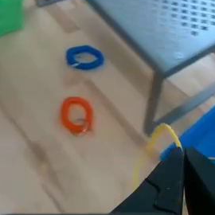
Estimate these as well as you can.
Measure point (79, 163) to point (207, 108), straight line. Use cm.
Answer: 20
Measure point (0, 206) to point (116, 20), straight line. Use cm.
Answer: 23
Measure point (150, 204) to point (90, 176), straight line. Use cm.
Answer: 27
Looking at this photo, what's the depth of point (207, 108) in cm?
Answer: 37
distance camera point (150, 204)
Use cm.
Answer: 6
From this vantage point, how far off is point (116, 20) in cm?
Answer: 27
